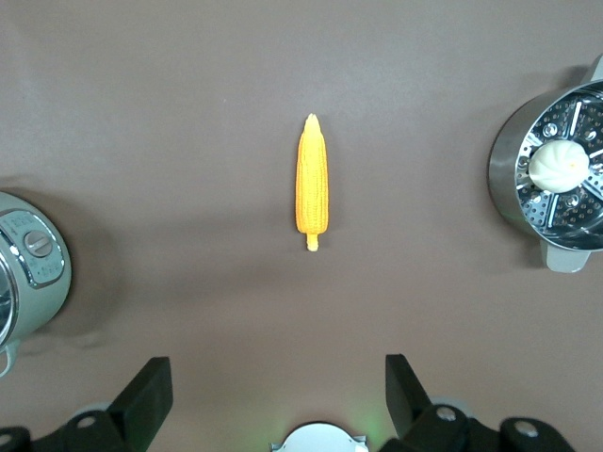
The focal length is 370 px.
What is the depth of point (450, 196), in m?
0.583
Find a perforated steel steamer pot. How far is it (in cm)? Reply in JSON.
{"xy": [566, 218], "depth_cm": 57.8}
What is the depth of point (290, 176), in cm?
58.2
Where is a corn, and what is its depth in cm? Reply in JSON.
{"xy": [313, 176], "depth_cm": 53.4}
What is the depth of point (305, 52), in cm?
54.2
